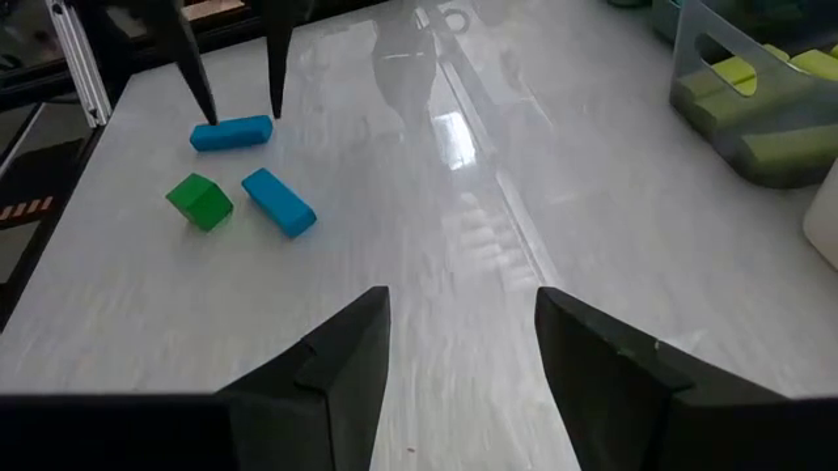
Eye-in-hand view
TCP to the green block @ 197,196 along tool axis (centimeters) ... 21.9
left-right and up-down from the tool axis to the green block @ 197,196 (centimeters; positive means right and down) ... [-18.0, 2.9]
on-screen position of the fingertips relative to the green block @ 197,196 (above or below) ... below
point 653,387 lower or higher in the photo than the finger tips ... lower
